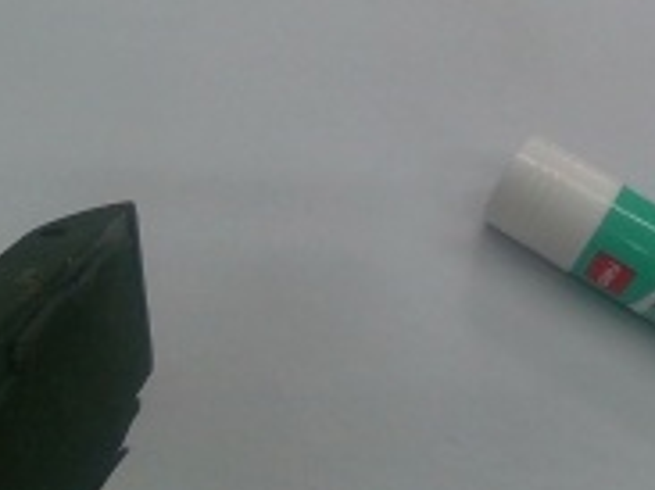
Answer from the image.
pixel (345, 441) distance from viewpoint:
16.5 centimetres
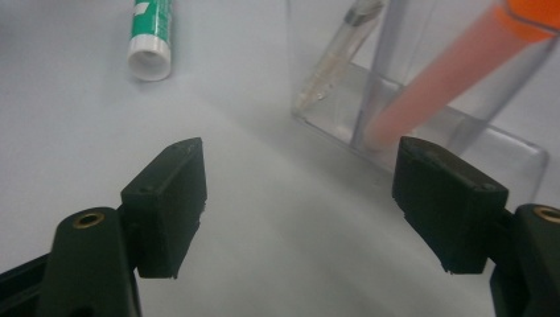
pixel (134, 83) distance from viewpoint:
18.6 centimetres
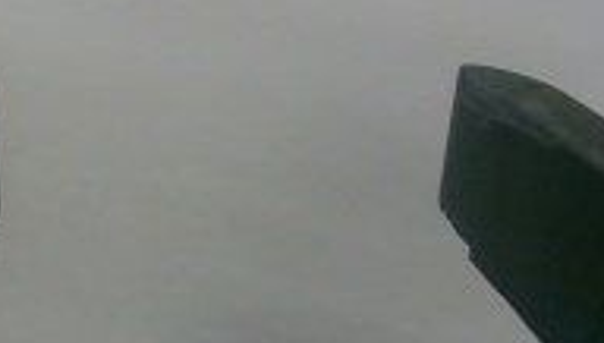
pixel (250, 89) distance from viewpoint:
17.6 centimetres
